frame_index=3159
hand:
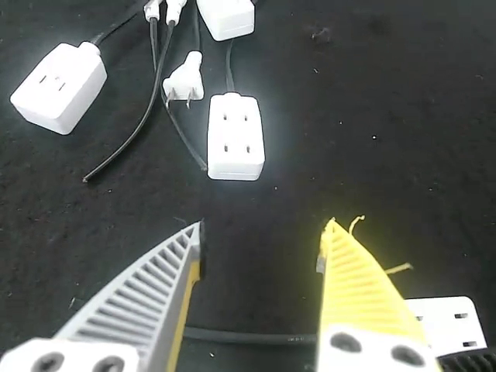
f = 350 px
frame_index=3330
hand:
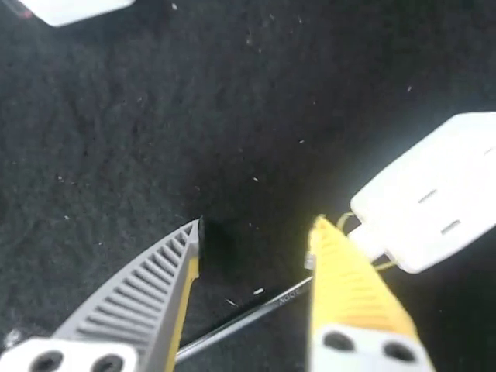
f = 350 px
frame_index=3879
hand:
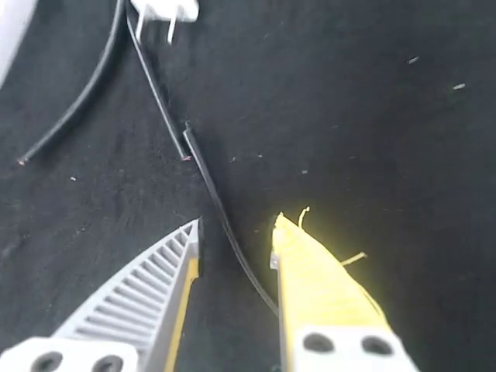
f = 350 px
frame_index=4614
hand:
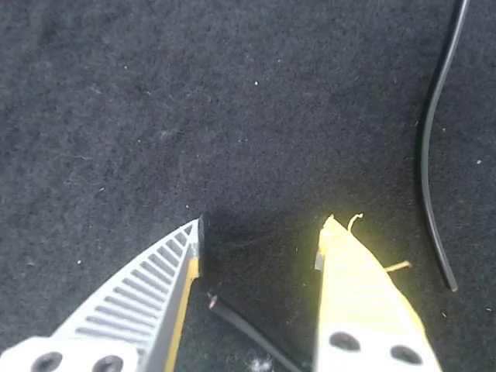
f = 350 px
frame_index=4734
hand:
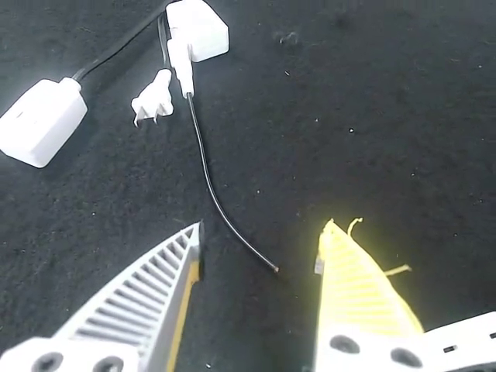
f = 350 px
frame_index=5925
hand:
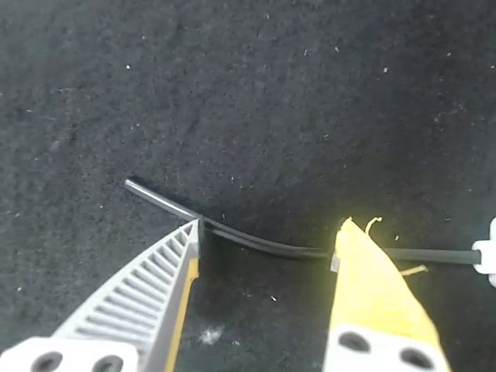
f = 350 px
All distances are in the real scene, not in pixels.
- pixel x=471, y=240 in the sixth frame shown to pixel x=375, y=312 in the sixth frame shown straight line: 7.3 centimeters
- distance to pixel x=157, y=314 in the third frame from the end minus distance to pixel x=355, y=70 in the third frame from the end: -4.5 centimeters
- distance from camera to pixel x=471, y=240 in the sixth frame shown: 13.3 centimeters
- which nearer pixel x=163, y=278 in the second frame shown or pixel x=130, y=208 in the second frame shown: pixel x=163, y=278 in the second frame shown
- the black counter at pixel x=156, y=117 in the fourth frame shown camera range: 12.3 centimeters
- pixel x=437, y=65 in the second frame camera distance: 12.1 centimeters
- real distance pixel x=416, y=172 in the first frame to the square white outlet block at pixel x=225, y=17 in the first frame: 16.1 centimeters
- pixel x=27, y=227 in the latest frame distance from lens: 12.6 centimeters
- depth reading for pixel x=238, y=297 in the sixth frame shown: 13.0 centimeters
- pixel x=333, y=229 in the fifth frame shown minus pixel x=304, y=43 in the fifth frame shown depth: -16.3 centimeters
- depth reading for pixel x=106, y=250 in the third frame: 13.8 centimeters
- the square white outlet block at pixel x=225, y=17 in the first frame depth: 24.1 centimeters
